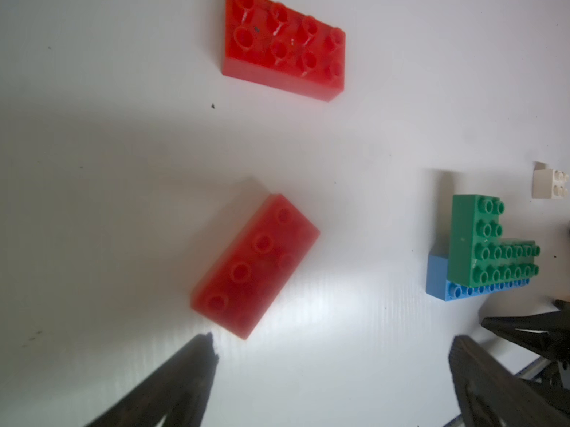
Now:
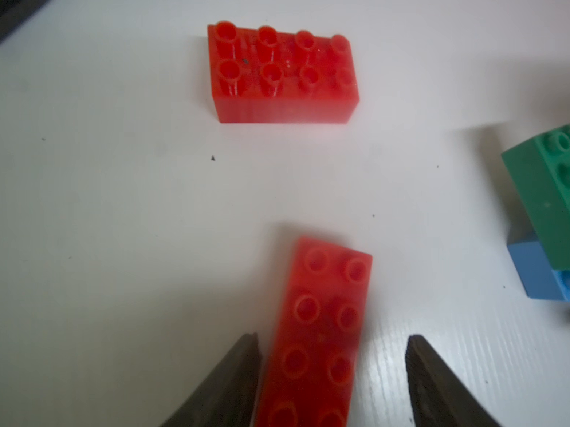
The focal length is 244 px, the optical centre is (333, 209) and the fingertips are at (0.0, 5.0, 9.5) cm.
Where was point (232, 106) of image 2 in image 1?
[238, 66]
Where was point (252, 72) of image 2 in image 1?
[262, 42]
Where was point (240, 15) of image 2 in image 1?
out of view
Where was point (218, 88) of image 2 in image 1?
[230, 49]
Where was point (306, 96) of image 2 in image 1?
[301, 75]
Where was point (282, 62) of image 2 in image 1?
[288, 40]
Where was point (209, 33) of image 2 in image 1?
out of view
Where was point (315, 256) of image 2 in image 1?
[283, 212]
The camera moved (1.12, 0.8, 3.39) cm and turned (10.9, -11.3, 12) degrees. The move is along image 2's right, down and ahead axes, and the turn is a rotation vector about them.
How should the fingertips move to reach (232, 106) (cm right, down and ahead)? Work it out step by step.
Match in image 1: (238, 66)
Lens distortion: small
Corrected for the turn = (238, 66) rotated by (-10.9, 11.3, -12) degrees = (276, 143)
Shift in x = 276 - 232 = 44 px
Pixels from centre = 276 - 333 = -57 px
Depth = (focal length * move right - pixels from centre * move ahead) / shift = (244 * 1.12 - (-57) * 3.39) / 44 = (273.28 - (-193.23)) / 44 = 466.51 / 44 = 10.6 cm
Right of the camera ~ -4.4 cm
Down from the camera ~ -4.2 cm
Offset = (right, down, depth) - fingertips = (-4.4, -4.2, 10.6) - (0.0, 5.0, 9.5) = (-4.4, -9.2, 1.1) cm
Is that point where the fingertips would close? no
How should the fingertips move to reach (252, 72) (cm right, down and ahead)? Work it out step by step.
Match in image 1: (262, 42)
Lens distortion: small
Corrected for the turn = (262, 42) rotated by (-10.9, 11.3, -12) degrees = (292, 119)
Shift in y = 119 - 72 = 47 px
Pixels from centre = 119 - 209 = -90 px
Depth = (focal length * move down - pixels from centre * move ahead) / shift = (244 * 0.8 - (-90) * 3.39) / 47 = (195.2 - (-305.1)) / 47 = 500.3 / 47 = 10.6 cm
Right of the camera ~ -3.5 cm
Down from the camera ~ -5.6 cm
Offset = (right, down, depth) - fingertips = (-3.5, -5.6, 10.6) - (0.0, 5.0, 9.5) = (-3.5, -10.6, 1.1) cm
Is that point where the fingertips would close? no
